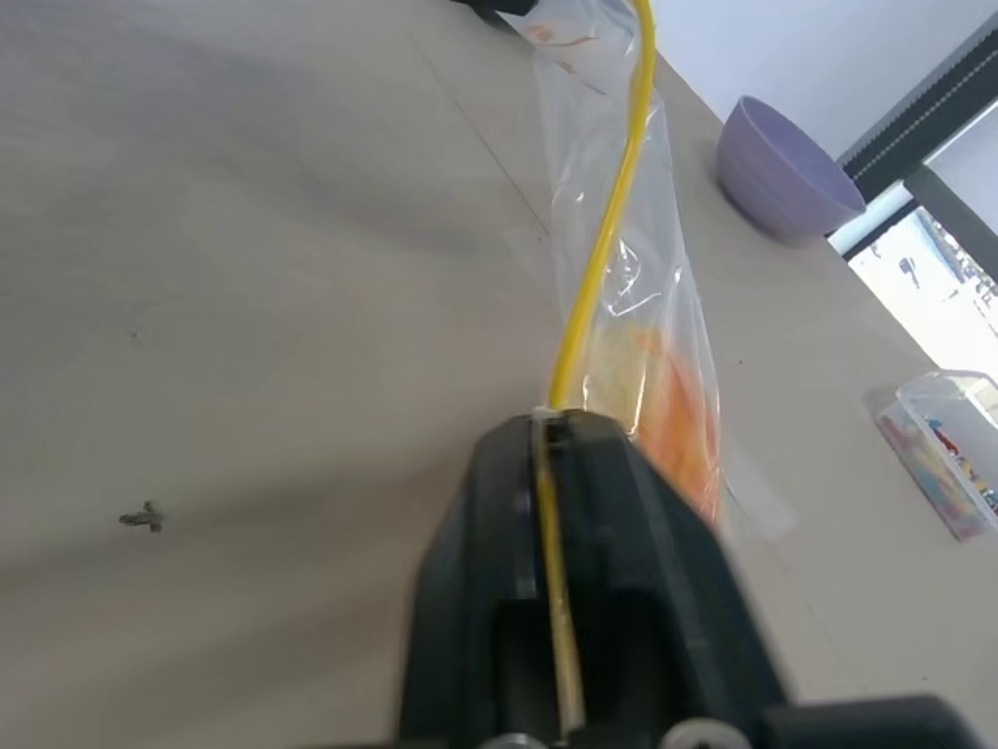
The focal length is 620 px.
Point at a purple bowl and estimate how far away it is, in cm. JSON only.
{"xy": [785, 183], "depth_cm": 43.1}
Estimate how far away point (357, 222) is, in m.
0.21
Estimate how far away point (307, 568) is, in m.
0.14
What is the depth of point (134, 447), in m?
0.13
